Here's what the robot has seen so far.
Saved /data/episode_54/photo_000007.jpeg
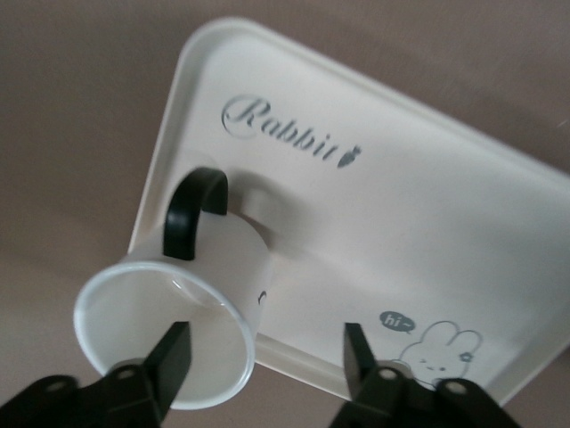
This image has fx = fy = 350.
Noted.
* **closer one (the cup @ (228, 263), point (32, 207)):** The cup @ (228, 263)
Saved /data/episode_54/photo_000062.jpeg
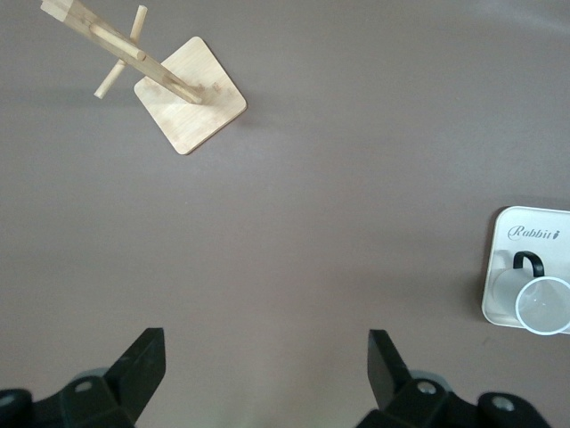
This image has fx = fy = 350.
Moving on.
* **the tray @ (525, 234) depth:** 62.0 centimetres
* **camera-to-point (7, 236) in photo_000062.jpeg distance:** 70.5 centimetres
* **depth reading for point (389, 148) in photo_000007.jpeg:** 20.8 centimetres
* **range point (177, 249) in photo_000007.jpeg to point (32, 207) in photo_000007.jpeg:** 16.7 centimetres
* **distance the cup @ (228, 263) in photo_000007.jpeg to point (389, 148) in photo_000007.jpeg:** 11.7 centimetres
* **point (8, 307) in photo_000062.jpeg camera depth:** 72.0 centimetres
